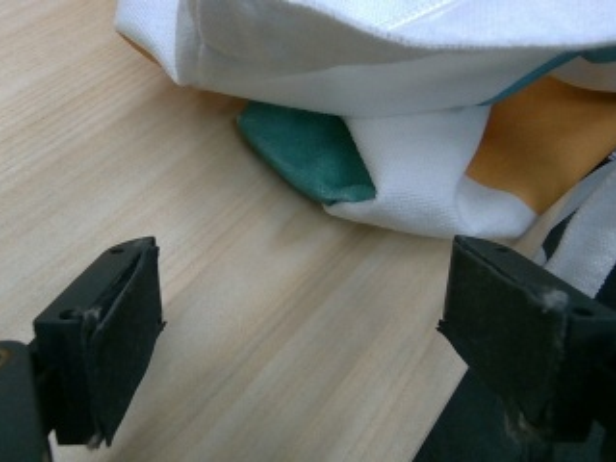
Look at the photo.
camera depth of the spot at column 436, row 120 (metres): 0.127
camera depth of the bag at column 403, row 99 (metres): 0.112
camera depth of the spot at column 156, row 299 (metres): 0.096
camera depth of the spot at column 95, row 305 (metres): 0.065
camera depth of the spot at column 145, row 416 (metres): 0.101
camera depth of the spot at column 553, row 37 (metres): 0.085
